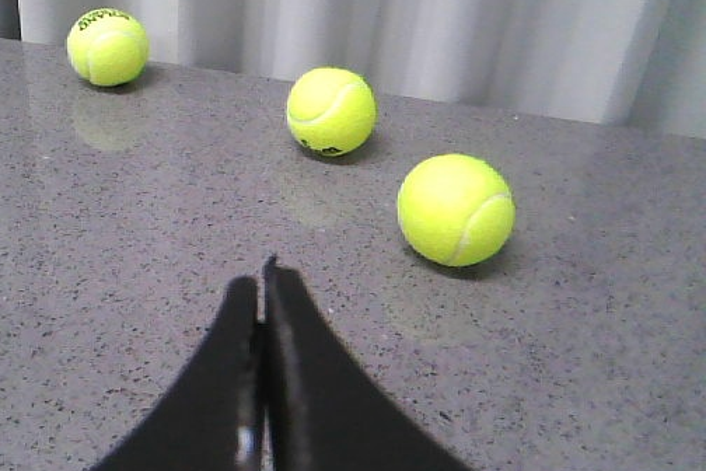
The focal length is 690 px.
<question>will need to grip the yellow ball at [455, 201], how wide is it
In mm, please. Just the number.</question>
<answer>65</answer>
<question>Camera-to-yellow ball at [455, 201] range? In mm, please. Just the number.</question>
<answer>391</answer>
